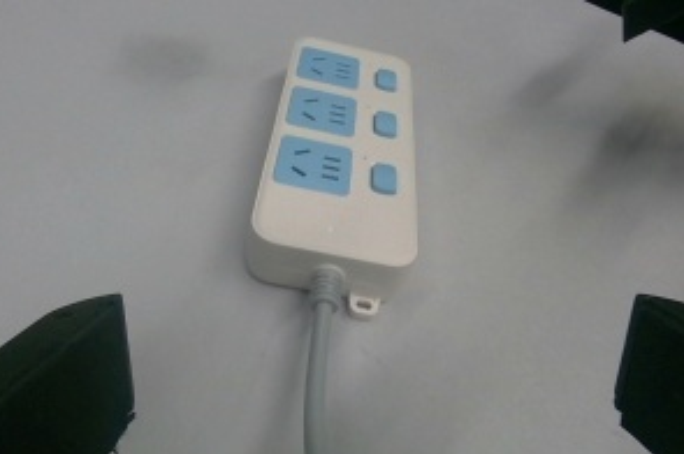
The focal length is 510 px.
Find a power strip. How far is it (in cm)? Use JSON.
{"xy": [335, 200], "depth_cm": 21.9}
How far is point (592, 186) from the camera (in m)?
0.309
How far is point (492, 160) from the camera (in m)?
0.306
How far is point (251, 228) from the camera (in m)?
0.204
